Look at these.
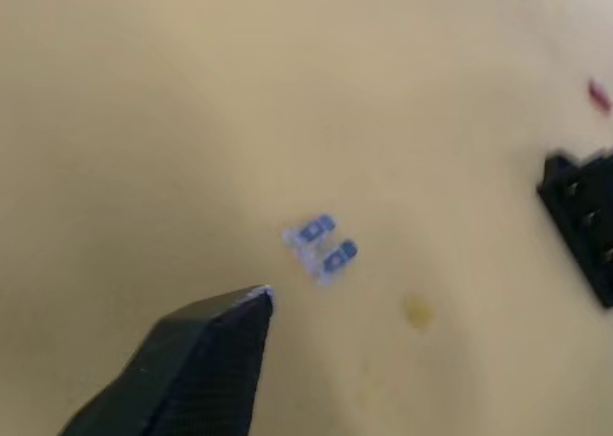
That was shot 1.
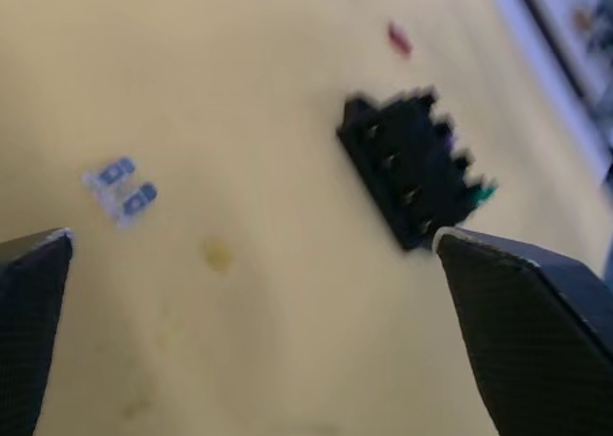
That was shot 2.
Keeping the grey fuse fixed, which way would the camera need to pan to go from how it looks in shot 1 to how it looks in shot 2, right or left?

right

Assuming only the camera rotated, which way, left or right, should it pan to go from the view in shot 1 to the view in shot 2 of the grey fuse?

right

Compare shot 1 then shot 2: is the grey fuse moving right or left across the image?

left

